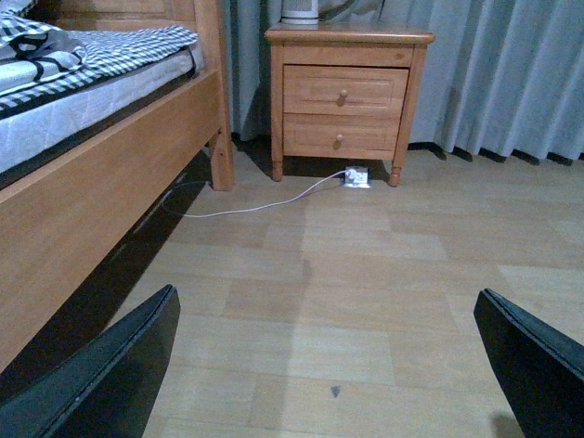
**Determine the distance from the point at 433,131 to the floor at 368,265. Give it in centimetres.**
86.7 cm

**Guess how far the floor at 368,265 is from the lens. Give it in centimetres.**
92.7 cm

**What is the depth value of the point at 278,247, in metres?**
0.985 m

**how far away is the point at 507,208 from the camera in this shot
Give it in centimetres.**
118.9 cm

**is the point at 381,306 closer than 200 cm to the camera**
yes

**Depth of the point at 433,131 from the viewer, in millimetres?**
1533 mm

